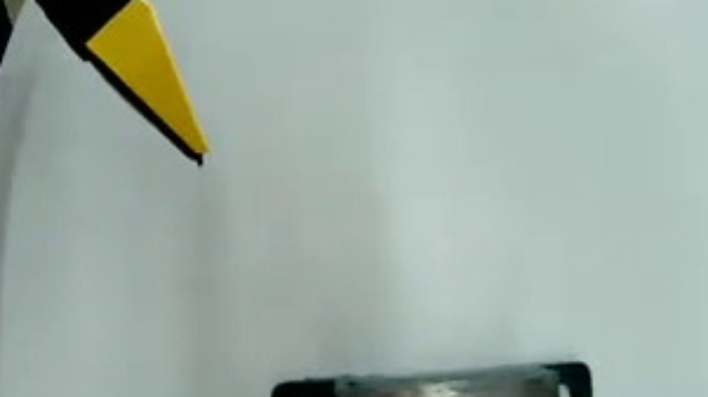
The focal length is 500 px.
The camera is 214 mm above the table.
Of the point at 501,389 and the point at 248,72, the point at 501,389 is higher.
